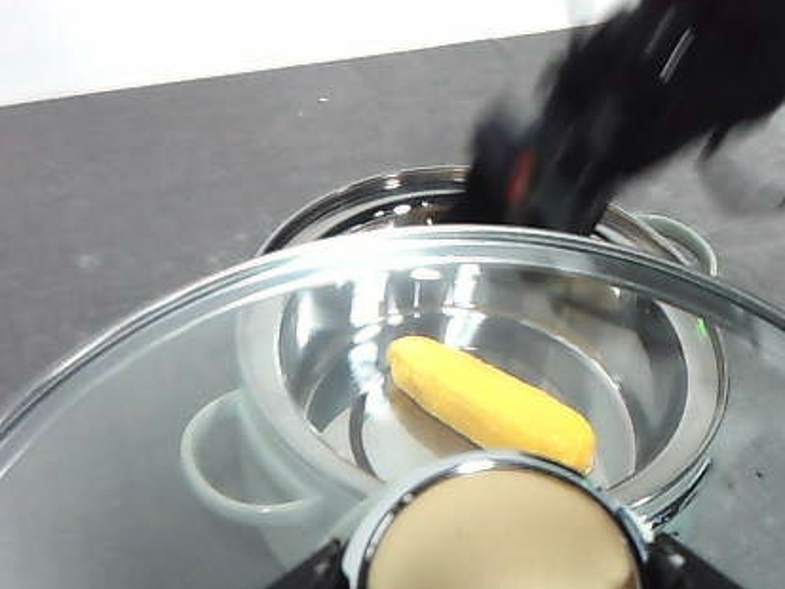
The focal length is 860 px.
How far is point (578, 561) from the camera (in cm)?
11.7
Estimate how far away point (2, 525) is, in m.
0.462
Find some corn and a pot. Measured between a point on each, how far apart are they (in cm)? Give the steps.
Corn: pixel (491, 401), depth ≈ 43.0 cm
Pot: pixel (286, 437), depth ≈ 35.7 cm
Gap in the image plane ≈ 8.5 cm
Depth gap = 43.0 − 35.7 = 7.3 cm
Distance = √(gap in the image plane² + depth gap²) = √(8.5² + 7.3²) = 11.2 cm
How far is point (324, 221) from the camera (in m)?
0.448
